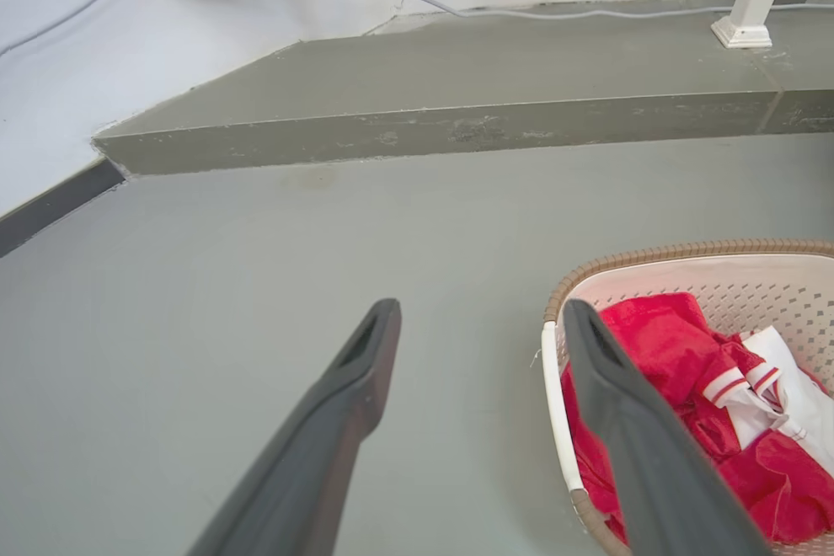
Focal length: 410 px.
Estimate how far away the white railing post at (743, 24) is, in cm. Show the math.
Physical size ~ 7.2 cm
Opposite edges: (713, 24), (763, 24)
Apparent size = 763 - 713 = 50 px
Depth = focal length * physical size / apparent size = 410 * 7.2 / 50 = 59.0 cm
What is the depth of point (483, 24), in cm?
71.8
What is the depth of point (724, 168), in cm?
58.6
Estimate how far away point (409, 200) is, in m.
0.59
